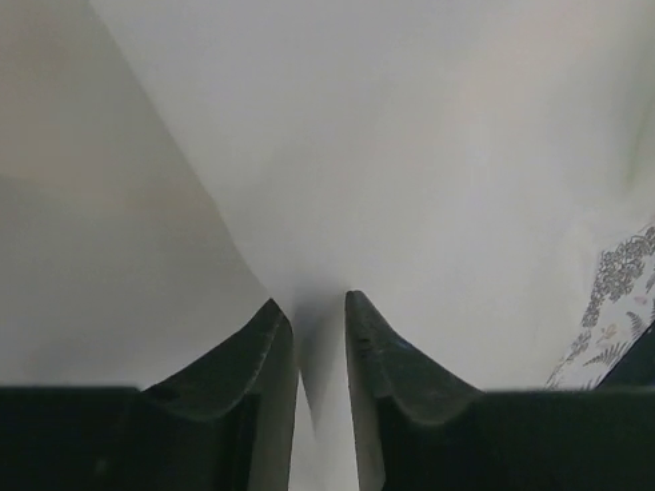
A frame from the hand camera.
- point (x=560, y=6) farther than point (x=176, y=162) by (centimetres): 5.1
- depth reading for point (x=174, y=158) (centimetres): 14.6
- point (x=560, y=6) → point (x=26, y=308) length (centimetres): 21.1
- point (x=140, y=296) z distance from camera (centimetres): 15.7
